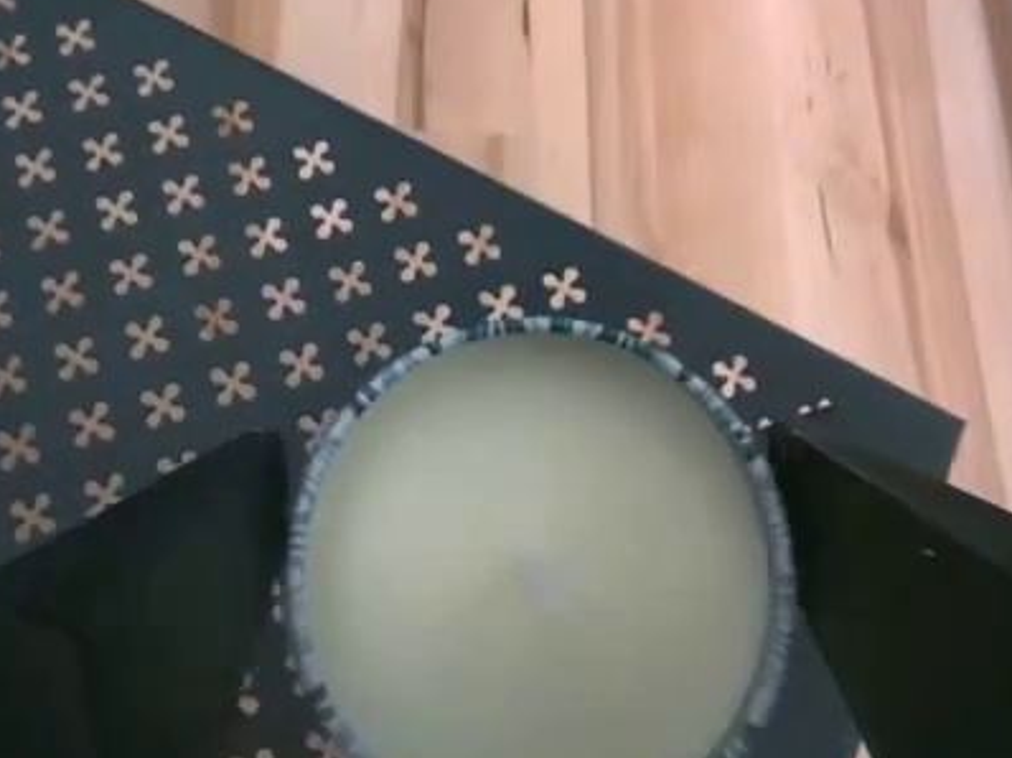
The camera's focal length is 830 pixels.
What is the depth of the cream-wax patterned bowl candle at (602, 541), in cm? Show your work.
Physical size ≈ 5.7 cm
Edge pixels: (291, 541), (789, 541)
Apparent size = 789 - 291 = 498 px
Depth = focal length × physical size / apparent size = 830 × 5.7 / 498 = 9.5 cm
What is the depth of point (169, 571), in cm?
6.7
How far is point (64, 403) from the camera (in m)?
0.129
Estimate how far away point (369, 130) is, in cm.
14.5
